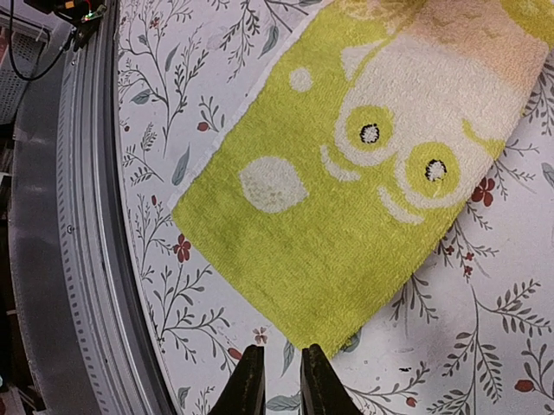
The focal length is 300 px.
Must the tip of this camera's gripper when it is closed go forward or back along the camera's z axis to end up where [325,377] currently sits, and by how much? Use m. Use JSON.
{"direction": "back", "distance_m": 0.024}

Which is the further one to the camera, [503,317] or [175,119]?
[175,119]

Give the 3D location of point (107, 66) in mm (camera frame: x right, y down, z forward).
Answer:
(-212, -173, 296)

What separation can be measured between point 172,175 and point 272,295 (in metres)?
0.119

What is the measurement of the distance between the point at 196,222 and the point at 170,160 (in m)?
0.071

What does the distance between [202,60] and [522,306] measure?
258mm

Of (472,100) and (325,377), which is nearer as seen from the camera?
(325,377)

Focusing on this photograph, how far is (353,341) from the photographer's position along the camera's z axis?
0.137 m

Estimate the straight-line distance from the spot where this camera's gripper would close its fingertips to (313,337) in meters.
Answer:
0.045

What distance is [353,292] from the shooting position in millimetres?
125

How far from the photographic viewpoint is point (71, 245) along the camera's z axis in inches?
11.30

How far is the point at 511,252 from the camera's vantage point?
0.342 feet

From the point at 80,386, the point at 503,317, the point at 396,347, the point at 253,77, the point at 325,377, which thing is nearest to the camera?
the point at 325,377

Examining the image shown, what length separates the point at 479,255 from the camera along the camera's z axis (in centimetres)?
11.2

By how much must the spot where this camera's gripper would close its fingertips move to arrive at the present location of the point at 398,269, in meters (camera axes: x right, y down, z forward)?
(0.049, -0.025, 0.023)

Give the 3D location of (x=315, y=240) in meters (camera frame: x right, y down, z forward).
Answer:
(0.017, 0.017, 0.138)

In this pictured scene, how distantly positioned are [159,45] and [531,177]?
11.93 inches

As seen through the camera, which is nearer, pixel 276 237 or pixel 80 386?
pixel 276 237

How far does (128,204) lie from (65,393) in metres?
0.380

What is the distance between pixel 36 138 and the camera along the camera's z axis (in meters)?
0.422

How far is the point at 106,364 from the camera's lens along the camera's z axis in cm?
24.4

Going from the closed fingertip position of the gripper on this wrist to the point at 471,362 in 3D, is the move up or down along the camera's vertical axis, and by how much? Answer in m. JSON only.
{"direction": "down", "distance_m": 0.023}

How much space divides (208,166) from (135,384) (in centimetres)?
22.1

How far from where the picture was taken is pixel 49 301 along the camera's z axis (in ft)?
1.092

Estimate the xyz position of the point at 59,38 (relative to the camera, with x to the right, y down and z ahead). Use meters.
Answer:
(-0.492, -0.375, 0.461)

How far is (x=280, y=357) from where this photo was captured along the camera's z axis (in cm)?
15.5

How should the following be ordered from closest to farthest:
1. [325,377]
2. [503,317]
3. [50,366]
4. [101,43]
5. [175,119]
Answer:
[325,377] < [503,317] < [175,119] < [101,43] < [50,366]
